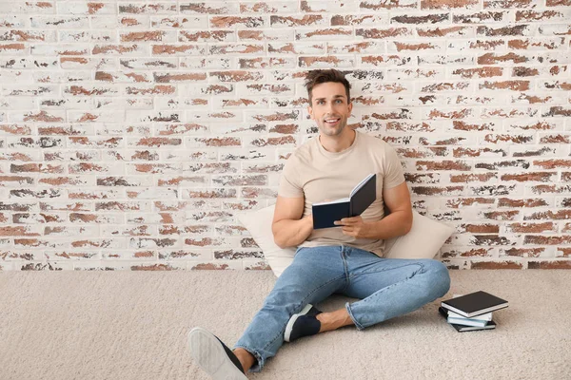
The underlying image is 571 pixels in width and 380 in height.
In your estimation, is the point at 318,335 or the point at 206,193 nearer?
the point at 318,335

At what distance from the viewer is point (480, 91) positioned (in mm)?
3357

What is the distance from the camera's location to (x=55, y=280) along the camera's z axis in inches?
136

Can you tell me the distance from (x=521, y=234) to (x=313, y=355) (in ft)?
5.21

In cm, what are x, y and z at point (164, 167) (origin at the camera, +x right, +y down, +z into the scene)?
(-66, -12, 348)

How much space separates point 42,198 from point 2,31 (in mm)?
907

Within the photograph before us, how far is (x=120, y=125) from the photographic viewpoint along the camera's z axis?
3.44 metres

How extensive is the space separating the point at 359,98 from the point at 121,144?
4.29 feet

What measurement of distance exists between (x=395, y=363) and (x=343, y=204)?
0.71 metres

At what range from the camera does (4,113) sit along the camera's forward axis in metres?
3.44

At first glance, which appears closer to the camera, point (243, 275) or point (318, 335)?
point (318, 335)

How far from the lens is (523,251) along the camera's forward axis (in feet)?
11.6

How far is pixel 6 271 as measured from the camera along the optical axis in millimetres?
3602

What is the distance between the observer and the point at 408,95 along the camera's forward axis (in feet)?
11.1

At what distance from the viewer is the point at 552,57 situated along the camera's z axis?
330 centimetres

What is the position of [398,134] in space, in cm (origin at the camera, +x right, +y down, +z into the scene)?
(60, -30, 342)

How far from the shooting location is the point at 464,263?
3561mm

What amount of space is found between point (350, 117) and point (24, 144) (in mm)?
1780

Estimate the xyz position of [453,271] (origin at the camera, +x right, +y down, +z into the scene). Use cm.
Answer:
(93, 45, 355)

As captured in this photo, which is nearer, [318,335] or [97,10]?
[318,335]

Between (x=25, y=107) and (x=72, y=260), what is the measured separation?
34.7 inches
